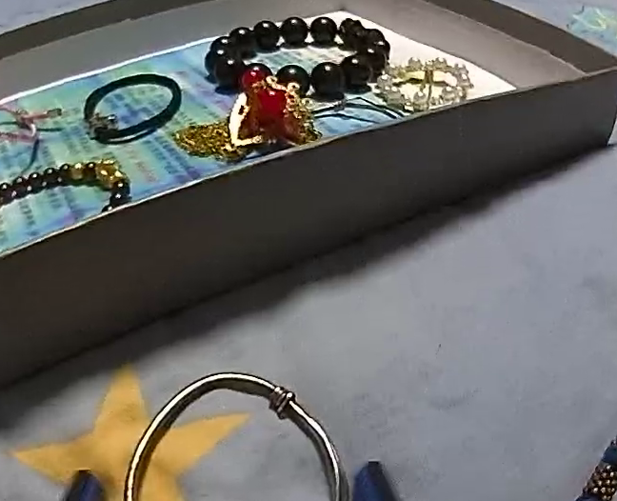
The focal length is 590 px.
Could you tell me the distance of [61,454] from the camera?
4.38 inches

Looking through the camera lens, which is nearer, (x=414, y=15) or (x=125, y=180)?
(x=125, y=180)

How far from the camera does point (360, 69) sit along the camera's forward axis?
0.243 meters

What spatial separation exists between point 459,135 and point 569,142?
6.5 cm

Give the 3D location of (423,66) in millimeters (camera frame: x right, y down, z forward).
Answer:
(53, -84, 255)

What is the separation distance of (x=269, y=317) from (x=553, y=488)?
0.079 metres

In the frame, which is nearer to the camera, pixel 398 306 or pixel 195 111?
pixel 398 306

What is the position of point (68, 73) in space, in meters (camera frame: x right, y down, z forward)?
(-0.115, -0.091, 0.265)

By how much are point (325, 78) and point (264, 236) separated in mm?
117

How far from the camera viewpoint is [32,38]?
25.0 cm

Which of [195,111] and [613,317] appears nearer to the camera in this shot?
[613,317]

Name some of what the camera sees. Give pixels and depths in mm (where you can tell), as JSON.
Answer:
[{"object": "black bead bracelet", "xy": [297, 38]}, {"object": "grey tray", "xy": [192, 271], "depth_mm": 135}, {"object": "silver bangle", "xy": [221, 379]}]

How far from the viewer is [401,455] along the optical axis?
0.399ft

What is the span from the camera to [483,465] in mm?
120

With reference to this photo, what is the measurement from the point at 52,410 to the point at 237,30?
0.214 metres

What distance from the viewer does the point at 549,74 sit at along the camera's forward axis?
0.770 ft

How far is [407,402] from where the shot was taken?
13.0 centimetres

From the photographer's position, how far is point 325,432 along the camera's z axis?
0.123 metres
